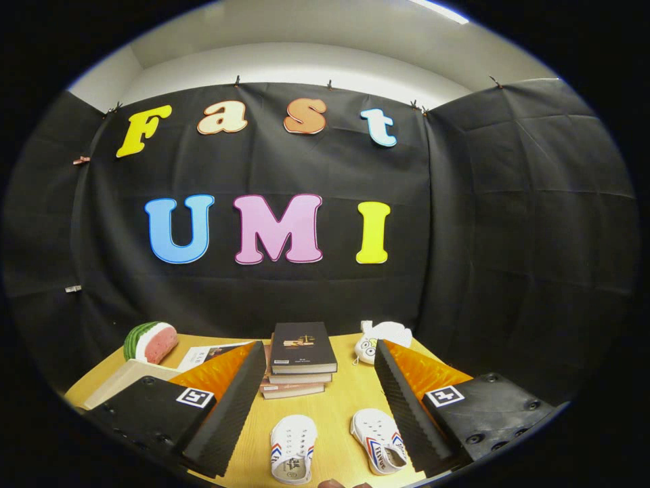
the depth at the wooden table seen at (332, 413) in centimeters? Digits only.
36.3

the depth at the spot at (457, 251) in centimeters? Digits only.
96.6

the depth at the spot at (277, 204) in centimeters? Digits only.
88.8

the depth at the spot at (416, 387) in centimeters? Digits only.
7.6

